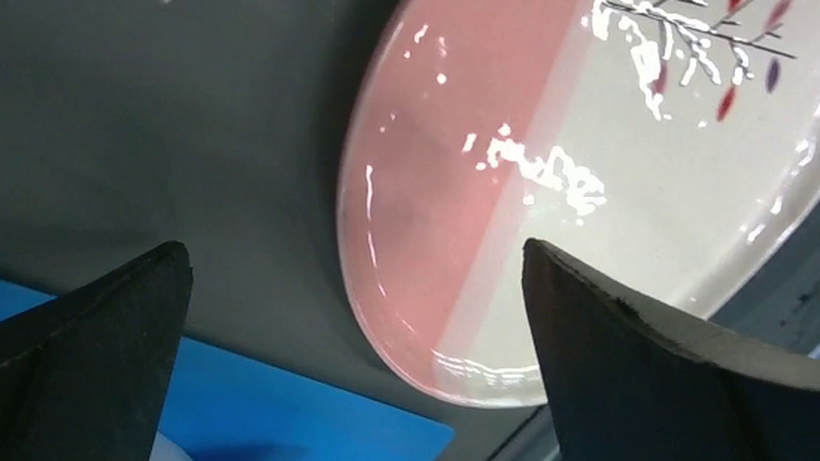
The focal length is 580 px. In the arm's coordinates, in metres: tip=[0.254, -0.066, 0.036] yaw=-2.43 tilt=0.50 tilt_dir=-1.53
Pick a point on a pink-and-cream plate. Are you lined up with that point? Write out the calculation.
Pink-and-cream plate: at (592, 82)
Spot straight below the gripper: (337, 228)
Error right in the picture ≈ 0.082 m
Error up in the picture ≈ 0.031 m
Picture right, in the arm's axes = (cos(yaw), sin(yaw)) = (cos(-2.43), sin(-2.43)) = (-0.757, -0.653)
Picture up, in the arm's axes = (-sin(yaw), cos(yaw)) = (0.653, -0.757)
Move = error right × picture right + error up × picture up = 0.082 × (-0.757, -0.653) + 0.031 × (0.653, -0.757) = (-0.042, -0.077) m
New position = tip + move = (0.254, -0.066) + (-0.042, -0.077) = (0.212, -0.143) m
Distance to move = √((-0.042)² + (-0.077)²) = 0.088 m
Lined up (within 0.02 m)? 0.088 ≥ 0.02, so no
